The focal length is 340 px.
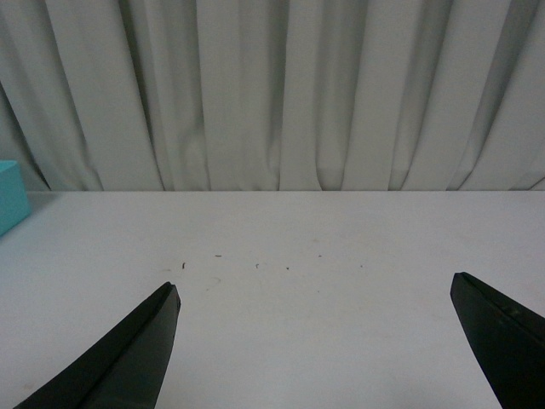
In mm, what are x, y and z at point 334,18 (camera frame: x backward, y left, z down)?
(-501, -91, -284)

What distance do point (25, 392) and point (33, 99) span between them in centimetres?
46.0

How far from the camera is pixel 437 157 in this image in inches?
24.20

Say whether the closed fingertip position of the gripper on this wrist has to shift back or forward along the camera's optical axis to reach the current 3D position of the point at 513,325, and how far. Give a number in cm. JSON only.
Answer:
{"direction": "back", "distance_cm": 2.6}

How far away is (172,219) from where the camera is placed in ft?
2.05

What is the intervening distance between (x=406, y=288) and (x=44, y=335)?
45.7cm

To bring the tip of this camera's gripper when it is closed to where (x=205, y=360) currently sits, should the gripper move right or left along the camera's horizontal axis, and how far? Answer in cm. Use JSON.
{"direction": "left", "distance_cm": 8.1}

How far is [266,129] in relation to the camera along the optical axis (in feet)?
1.95

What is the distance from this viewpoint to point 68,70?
1.743 feet

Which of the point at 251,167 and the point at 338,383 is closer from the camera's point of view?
the point at 338,383

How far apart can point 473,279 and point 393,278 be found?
41.1 cm

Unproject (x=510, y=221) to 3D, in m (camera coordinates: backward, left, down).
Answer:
(-0.600, -0.424, 0.024)

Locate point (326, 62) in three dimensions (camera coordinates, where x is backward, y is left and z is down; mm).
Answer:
(-538, -86, -232)

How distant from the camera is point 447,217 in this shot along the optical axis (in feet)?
2.01

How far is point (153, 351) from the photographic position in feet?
0.28

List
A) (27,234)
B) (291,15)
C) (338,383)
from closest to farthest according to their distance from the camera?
(338,383) → (291,15) → (27,234)

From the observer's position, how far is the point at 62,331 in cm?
40.4

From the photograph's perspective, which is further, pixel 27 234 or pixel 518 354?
pixel 27 234

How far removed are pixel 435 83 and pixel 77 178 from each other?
0.67 meters

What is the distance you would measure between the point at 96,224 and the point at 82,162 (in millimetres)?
124

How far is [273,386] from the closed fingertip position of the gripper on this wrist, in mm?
286

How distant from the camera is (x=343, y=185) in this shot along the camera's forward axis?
0.65m

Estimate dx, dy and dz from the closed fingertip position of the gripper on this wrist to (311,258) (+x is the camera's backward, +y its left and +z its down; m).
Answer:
(-0.414, -0.050, 0.053)

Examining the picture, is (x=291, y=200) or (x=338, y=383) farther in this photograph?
(x=291, y=200)

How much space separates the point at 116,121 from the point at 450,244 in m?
0.59

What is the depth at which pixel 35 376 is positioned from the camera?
35.2 cm

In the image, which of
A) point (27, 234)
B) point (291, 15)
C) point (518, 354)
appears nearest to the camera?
point (518, 354)
